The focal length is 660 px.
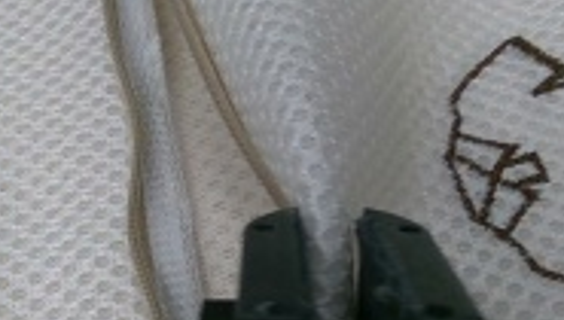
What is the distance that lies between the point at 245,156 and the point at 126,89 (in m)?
0.03

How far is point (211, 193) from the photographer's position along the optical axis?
0.11m

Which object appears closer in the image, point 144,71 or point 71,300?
point 71,300

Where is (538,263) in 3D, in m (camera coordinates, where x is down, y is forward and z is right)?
(0.017, 0.109, 0.042)

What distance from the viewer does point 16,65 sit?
13.0 cm

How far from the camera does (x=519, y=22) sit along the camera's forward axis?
14.8cm

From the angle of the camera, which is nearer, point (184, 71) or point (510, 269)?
point (510, 269)

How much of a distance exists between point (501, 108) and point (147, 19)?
0.237 feet

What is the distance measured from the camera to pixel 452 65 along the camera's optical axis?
0.14 metres

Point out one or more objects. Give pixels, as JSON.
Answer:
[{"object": "mesh", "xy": [336, 227]}]

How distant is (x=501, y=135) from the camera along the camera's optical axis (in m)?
0.13

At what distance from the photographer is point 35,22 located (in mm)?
137

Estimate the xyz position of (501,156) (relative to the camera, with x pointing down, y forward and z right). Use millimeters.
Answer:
(0, 123, 40)

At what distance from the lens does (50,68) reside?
0.13 meters

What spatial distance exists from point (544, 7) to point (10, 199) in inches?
4.68

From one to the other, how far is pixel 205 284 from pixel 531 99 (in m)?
0.08

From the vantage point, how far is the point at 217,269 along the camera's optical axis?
10.5 cm
